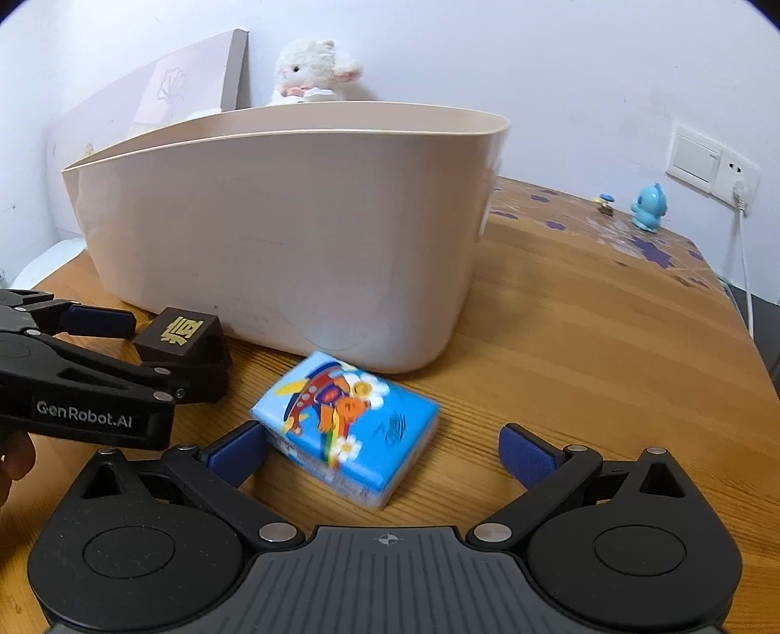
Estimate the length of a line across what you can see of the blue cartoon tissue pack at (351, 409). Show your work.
Physical size ~ 4.9 cm
Opposite edges: (307, 471), (375, 376)
Size in pixels = sqrt((375 - 307)**2 + (471 - 376)**2) = 117 px
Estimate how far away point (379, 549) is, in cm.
5.4
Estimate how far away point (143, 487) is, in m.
0.063
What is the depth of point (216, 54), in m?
0.512
